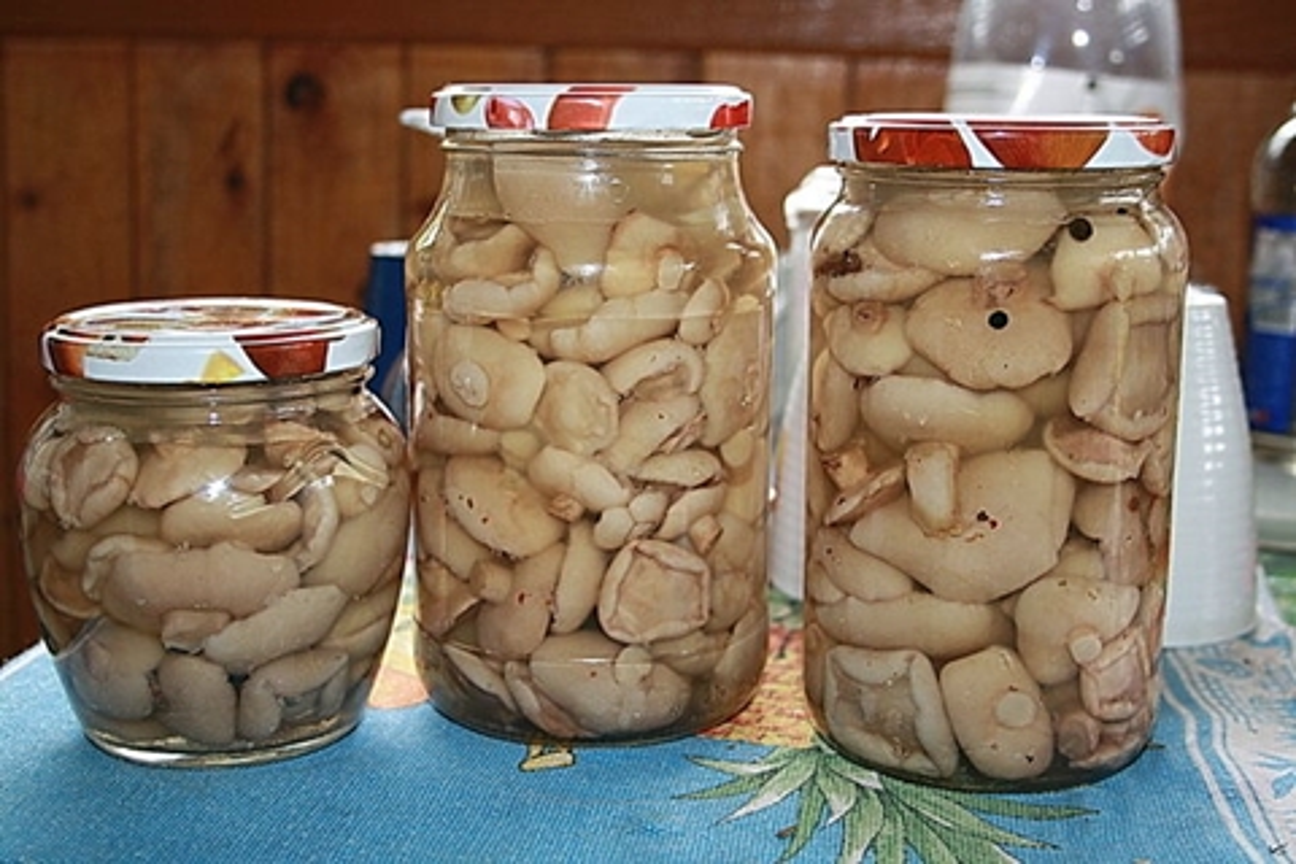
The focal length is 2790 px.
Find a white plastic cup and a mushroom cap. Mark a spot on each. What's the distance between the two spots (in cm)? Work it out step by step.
White plastic cup: pixel (1210, 487), depth ≈ 82.0 cm
Mushroom cap: pixel (986, 533), depth ≈ 67.9 cm
Offset in the image plane ≈ 8.3 cm
Depth offset = 82.0 - 67.9 = 14.1 cm
Total distance = √(offset in the image plane² + depth offset²) = √(8.3² + 14.1²) = 16.4 cm
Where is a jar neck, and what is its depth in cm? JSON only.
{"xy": [1008, 179], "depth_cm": 67.9}
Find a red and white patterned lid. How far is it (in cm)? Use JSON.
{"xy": [1003, 141], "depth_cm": 66.6}
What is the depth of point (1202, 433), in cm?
82.2
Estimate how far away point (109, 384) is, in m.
0.68
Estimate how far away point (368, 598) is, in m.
0.71
